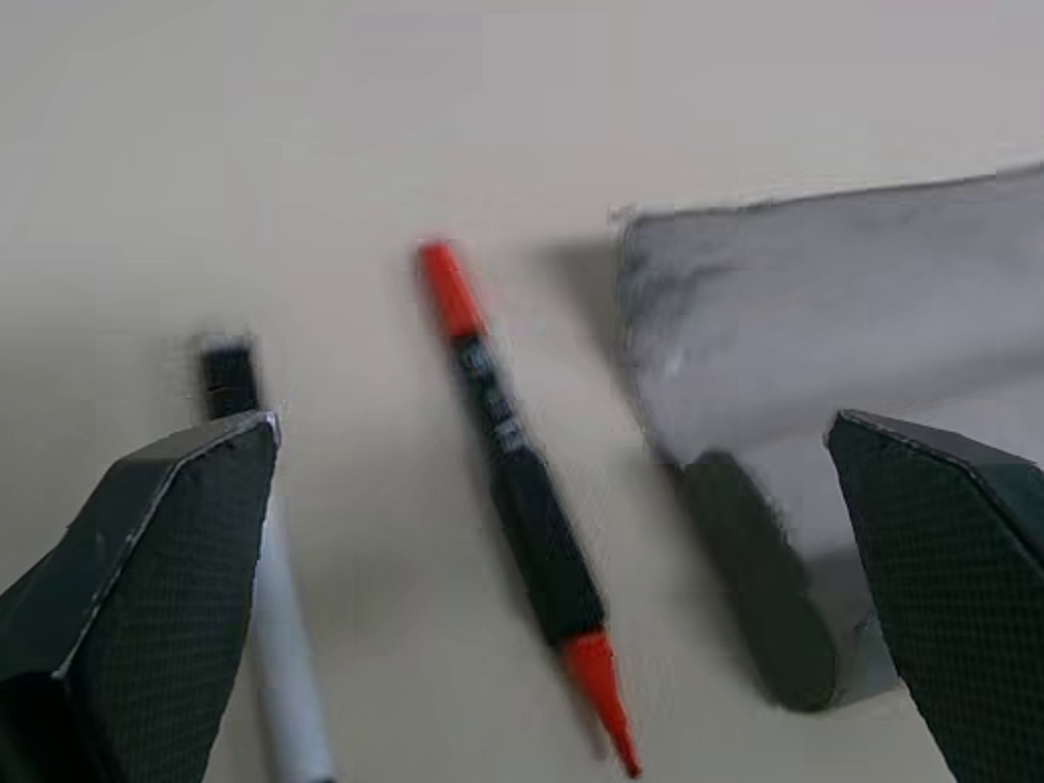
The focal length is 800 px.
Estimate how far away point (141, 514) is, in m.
0.068
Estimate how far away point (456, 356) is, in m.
0.207
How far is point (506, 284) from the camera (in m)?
0.226
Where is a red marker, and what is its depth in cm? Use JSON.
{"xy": [559, 589], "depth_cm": 17.2}
